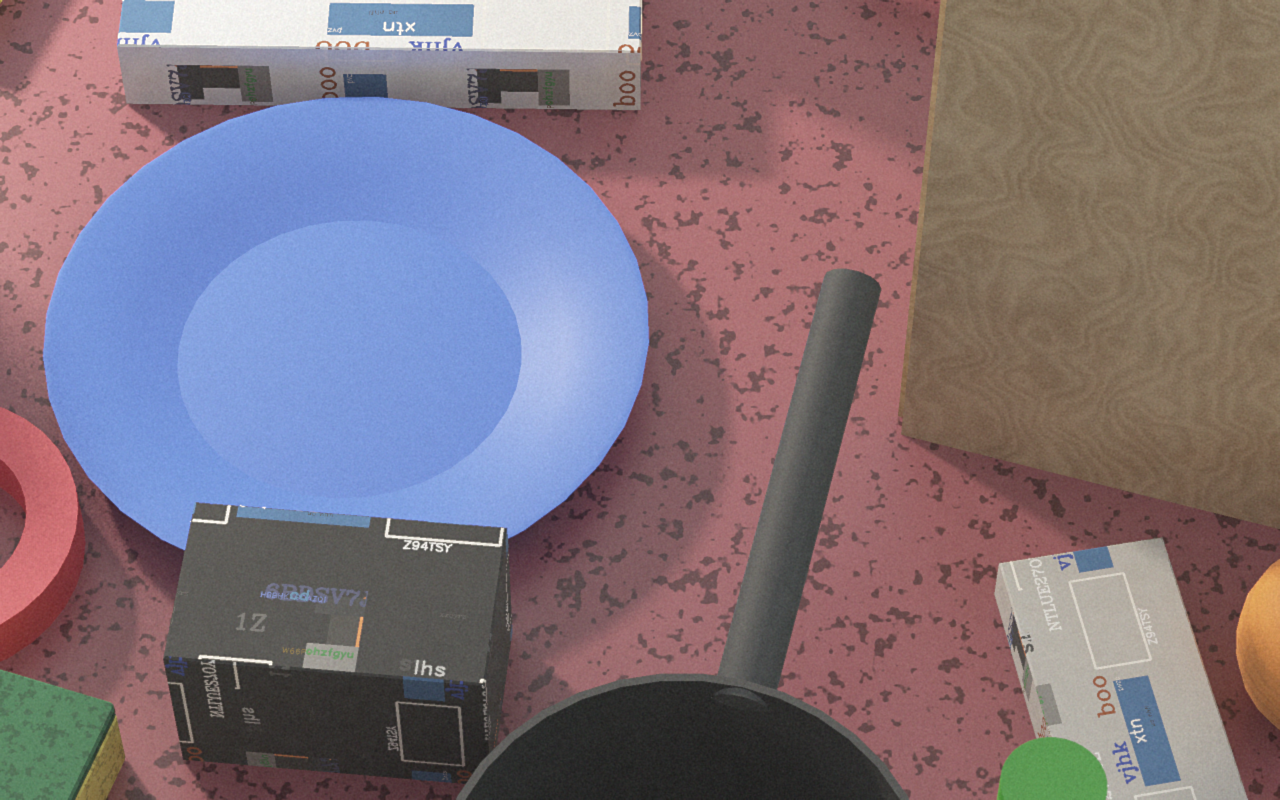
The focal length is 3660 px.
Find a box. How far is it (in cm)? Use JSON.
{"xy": [339, 642], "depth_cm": 131.6}
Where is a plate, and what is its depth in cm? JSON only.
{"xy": [347, 322], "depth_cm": 148.6}
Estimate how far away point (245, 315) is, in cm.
148.8
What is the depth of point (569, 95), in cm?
154.9
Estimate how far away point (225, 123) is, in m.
1.52
